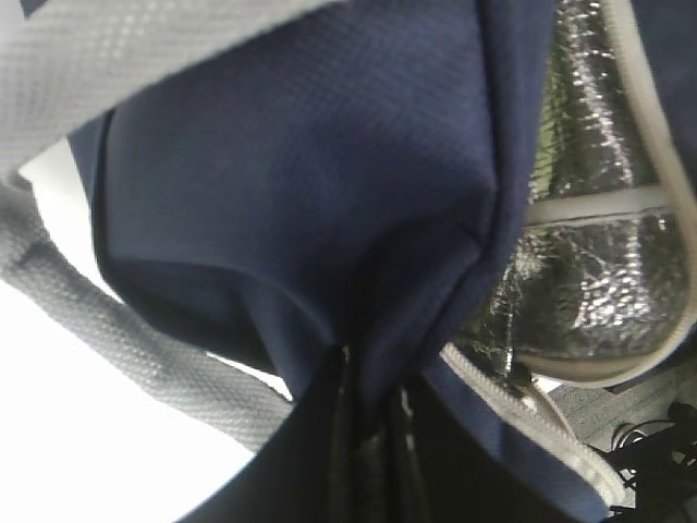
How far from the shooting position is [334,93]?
98mm

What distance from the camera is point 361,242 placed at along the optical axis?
0.376ft

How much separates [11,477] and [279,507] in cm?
25.7

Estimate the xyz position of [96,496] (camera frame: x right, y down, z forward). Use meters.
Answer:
(-0.127, 0.127, 0.272)

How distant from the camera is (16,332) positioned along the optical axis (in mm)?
240

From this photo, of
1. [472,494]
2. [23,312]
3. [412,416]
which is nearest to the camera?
[472,494]

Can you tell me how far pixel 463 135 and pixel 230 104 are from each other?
4.5cm

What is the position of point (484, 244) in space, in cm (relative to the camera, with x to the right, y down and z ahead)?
(2.7, 0.0, 10.5)

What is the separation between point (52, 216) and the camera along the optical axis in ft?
0.76

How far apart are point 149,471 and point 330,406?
9.14 inches

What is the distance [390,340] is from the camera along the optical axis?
0.11m

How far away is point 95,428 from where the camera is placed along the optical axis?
0.863 ft

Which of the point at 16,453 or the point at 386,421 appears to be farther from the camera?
the point at 16,453

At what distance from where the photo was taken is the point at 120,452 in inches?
10.65

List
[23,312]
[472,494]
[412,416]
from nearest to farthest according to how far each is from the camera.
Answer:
[472,494] < [412,416] < [23,312]

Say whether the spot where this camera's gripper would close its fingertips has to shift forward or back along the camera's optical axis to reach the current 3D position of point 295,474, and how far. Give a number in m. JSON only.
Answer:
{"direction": "back", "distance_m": 0.049}

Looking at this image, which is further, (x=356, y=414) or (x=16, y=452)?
(x=16, y=452)

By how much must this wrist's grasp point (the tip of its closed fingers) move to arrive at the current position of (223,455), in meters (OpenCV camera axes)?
(-0.070, 0.079, 0.171)

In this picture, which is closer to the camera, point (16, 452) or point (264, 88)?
point (264, 88)

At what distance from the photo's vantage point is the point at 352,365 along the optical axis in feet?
0.34

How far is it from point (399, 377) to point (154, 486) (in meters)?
0.24

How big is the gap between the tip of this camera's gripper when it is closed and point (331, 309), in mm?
21

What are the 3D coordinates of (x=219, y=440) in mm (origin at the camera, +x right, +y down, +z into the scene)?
(-69, 105, 288)

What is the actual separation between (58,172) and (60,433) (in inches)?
4.93

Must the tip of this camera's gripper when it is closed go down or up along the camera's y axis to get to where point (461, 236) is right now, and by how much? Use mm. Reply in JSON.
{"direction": "up", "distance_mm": 37}

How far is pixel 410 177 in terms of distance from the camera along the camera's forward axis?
0.338 feet

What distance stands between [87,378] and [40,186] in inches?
3.65
